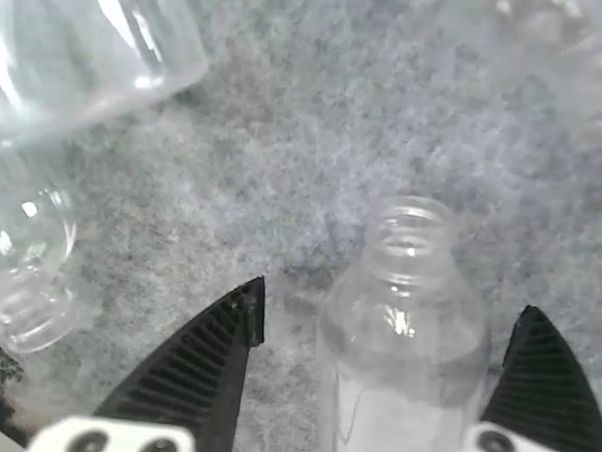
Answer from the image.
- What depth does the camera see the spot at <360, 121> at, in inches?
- Measured from the camera, the spot at <360, 121> is 4.5in away.
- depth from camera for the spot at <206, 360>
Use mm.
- From the viewpoint of this photo, the spot at <206, 360> is 98mm away.
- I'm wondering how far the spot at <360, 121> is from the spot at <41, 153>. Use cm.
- Between the spot at <41, 153> and the spot at <360, 121>, the distance is 9.2cm.
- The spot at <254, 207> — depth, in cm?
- The spot at <254, 207> appears at a camera distance of 12.7cm.
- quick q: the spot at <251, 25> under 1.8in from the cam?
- nope
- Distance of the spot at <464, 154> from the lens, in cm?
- The z-distance from the camera to the spot at <464, 154> is 11.7cm.
